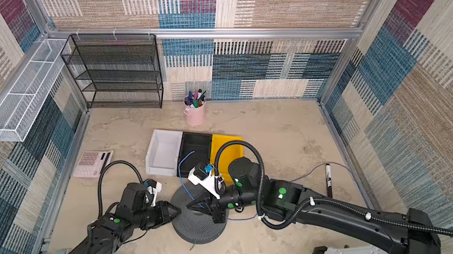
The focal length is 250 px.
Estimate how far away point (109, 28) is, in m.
0.958
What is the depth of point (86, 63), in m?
1.072
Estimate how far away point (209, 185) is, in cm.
59.5
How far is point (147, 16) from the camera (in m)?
0.939
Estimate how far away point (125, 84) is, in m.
1.185
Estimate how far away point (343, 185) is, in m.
0.949
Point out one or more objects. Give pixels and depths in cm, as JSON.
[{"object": "black mesh shelf rack", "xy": [113, 71], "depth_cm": 112.8}, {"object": "white wire mesh basket", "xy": [12, 121], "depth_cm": 71.2}, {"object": "pink pen cup", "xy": [196, 116], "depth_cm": 110.4}]
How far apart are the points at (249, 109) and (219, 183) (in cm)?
67.8
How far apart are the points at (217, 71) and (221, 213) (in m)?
0.723
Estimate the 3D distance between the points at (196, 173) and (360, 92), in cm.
82.5
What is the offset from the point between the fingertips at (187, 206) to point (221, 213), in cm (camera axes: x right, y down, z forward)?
8.5, -0.5, -6.5
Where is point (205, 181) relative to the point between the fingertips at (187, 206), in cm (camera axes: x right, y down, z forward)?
4.5, -8.4, -7.1
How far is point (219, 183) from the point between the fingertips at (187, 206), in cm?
12.6
